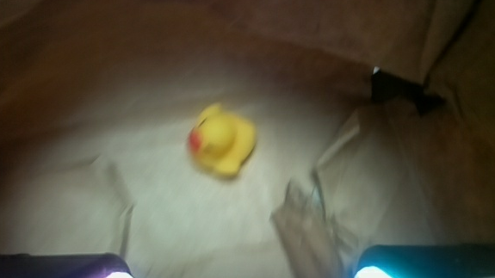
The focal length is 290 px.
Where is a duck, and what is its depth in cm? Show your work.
Position in the image: (222, 137)
Endpoints: (194, 126), (248, 157)
Apparent size = sqrt((248 - 194)^2 + (157 - 126)^2) = 62 px
Actual size: about 3.1 cm
Depth = focal length * actual size / apparent size = 290 * 3.1 / 62 = 14.5 cm
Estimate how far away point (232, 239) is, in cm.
13.8
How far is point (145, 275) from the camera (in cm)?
13.1
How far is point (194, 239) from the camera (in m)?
0.137
